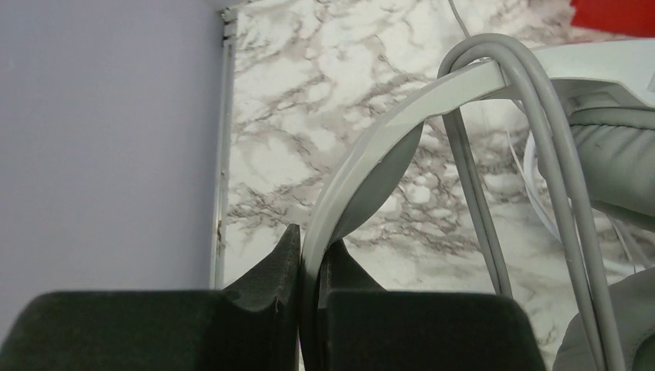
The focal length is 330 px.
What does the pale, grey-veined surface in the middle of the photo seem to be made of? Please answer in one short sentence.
It seems to be made of marble or a marble-patterned material.

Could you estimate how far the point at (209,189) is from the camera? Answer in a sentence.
In this image, the depth of the point at (209,189) is roughly 22.2 in.

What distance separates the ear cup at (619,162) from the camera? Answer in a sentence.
Seen from the camera, the ear cup at (619,162) lies at a depth of 3.8 in.

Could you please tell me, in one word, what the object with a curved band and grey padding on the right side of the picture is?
Headphones

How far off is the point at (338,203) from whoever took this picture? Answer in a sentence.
The distance from the camera to the point at (338,203) comes out to 3.8 in.

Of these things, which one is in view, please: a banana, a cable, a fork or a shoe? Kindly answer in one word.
Cable

